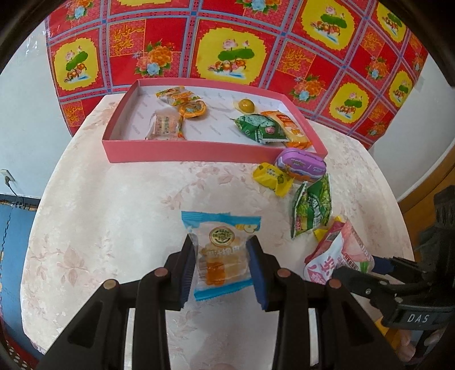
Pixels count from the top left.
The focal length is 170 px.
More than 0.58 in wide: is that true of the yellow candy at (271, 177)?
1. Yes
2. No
1.
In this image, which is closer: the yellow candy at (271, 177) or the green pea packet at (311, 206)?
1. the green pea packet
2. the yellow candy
1.
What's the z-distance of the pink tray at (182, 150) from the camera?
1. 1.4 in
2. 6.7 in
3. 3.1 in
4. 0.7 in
2.
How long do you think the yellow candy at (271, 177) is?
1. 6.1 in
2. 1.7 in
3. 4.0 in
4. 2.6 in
2.
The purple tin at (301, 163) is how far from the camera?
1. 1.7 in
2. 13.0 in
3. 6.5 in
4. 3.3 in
3.
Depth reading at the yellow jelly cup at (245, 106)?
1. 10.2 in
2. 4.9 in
1.
